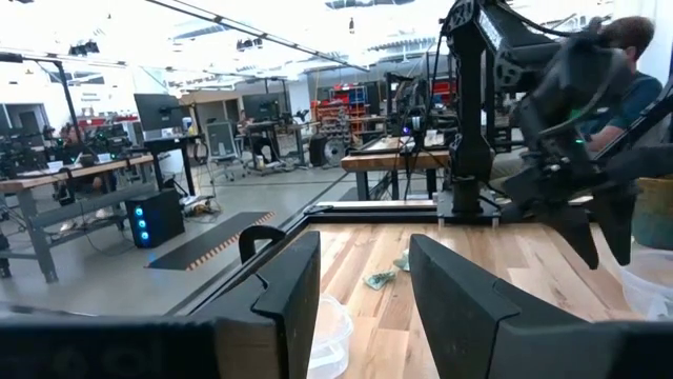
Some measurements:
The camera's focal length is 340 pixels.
what is distance of pixel (257, 127) to the camera

17.5 feet.

How far from the camera would you say pixel (231, 22) is?

16.6 feet.

What depth does the camera see pixel (170, 239) at?

11.3 feet.

Camera-wise, pixel (268, 83) or pixel (294, 188), which is closer?

Pixel (294, 188).

What's the z-distance of pixel (36, 87) from the camera?

14.2 feet.

